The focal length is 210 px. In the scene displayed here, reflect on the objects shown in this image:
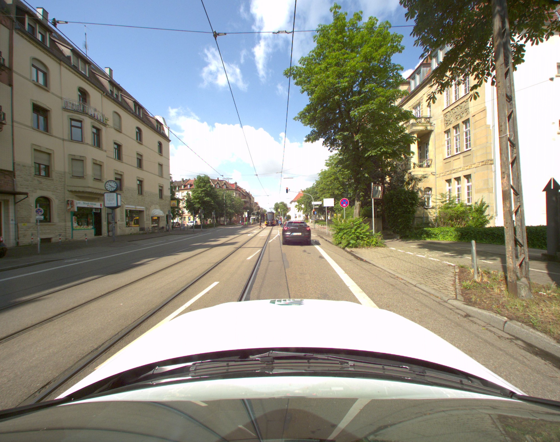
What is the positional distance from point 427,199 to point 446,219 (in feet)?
12.6

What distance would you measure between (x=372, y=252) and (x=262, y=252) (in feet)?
16.7

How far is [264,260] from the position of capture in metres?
7.86

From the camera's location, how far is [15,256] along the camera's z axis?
10.8 m

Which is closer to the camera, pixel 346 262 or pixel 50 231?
pixel 346 262

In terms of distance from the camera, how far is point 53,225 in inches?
656

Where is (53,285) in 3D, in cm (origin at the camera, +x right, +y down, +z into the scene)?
(-600, 169, 547)

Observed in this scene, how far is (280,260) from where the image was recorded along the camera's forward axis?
802cm

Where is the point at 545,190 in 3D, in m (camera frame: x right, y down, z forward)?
(17.58, -1.94, 14.09)

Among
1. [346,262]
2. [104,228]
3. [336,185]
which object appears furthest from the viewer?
[336,185]

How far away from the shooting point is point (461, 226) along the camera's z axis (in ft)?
49.2

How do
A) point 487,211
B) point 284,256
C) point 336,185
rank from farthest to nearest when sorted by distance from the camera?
point 336,185, point 487,211, point 284,256

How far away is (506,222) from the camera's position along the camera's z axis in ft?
11.9

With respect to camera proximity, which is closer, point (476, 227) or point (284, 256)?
point (284, 256)

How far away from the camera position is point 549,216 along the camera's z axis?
14.1 metres

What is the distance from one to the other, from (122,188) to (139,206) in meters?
3.49

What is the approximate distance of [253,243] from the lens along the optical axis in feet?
46.0

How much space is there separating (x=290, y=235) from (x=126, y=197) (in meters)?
23.3

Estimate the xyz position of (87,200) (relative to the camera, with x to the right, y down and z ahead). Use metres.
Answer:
(-18.45, -1.82, 19.66)

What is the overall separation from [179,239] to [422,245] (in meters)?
20.9

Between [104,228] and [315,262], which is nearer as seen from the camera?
[315,262]

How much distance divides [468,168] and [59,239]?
1272 inches

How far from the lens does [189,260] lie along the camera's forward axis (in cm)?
832
